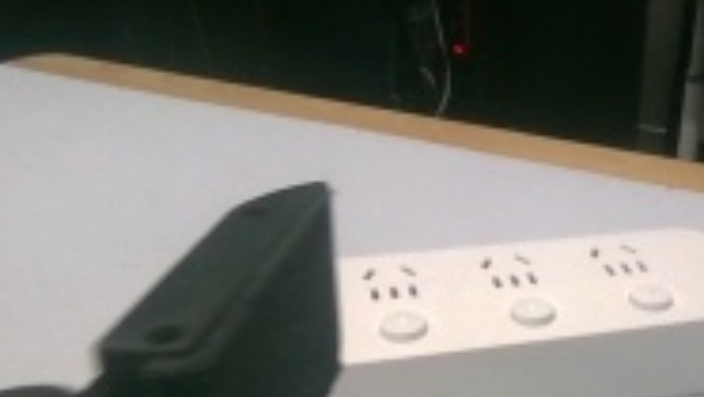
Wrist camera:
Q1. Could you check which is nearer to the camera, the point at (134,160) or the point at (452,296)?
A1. The point at (452,296)

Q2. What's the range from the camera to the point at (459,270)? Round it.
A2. Approximately 0.29m

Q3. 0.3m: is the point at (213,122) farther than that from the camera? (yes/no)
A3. Yes

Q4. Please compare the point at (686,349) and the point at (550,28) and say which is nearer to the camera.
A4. The point at (686,349)

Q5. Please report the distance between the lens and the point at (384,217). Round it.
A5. Approximately 0.42m

